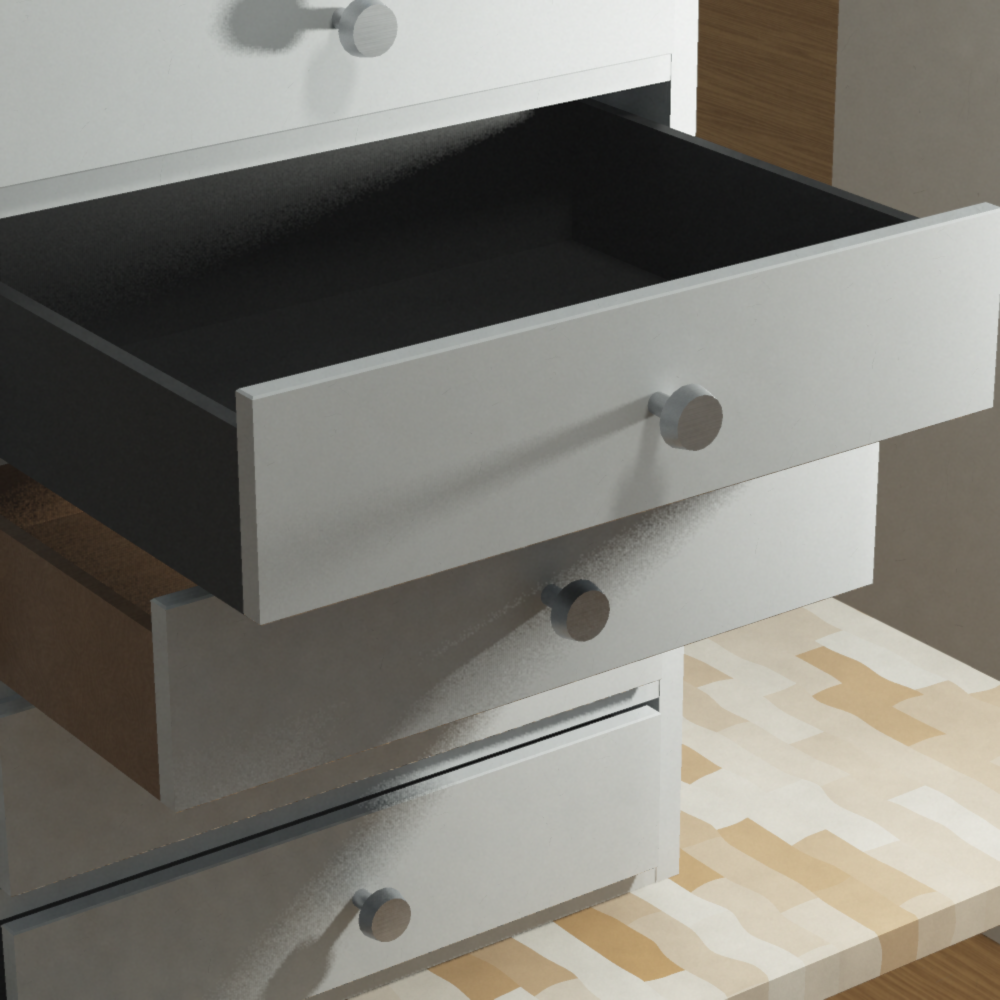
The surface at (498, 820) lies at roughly 1.7 m from the camera.
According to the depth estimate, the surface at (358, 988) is 1.7 m from the camera.
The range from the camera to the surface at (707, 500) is 1.5 m.
